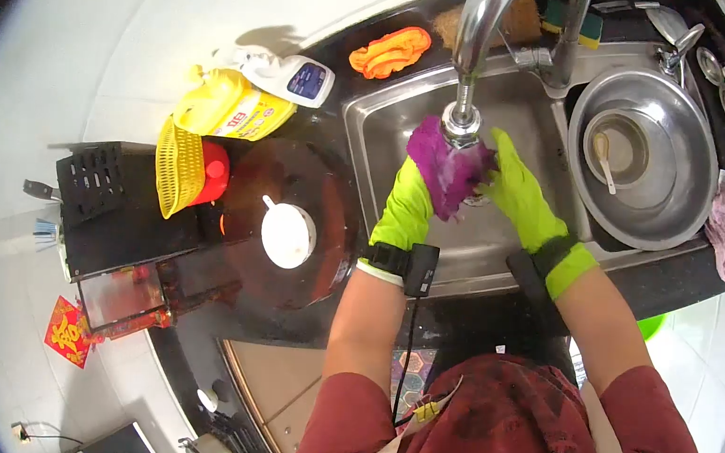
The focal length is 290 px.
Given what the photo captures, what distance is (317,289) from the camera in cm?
55.7

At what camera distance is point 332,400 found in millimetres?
269

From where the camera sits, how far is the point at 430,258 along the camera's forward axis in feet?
1.18

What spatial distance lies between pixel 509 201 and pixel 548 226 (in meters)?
0.07

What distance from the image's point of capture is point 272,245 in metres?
0.49

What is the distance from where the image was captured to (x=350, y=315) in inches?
13.82

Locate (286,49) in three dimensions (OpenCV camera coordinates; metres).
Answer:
(-0.150, -0.331, 0.458)

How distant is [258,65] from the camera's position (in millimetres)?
382

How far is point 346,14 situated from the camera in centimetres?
39.1

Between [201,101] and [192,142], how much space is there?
16.6cm

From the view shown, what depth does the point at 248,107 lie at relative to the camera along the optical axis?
47.0cm

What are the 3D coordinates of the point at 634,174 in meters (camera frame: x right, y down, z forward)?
(0.530, -0.114, 0.376)

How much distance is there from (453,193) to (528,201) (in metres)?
0.11

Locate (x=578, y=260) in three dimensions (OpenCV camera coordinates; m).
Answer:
(0.266, 0.040, 0.284)

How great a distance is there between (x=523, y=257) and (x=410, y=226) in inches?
6.57

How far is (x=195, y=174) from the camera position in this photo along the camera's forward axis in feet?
1.78
